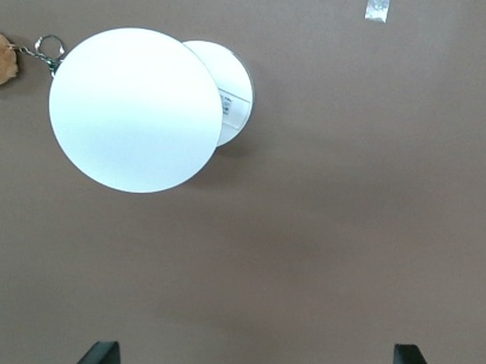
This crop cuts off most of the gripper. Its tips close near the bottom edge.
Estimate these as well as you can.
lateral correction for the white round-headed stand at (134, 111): 9.6 cm left
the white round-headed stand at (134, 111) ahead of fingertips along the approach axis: 16.7 cm
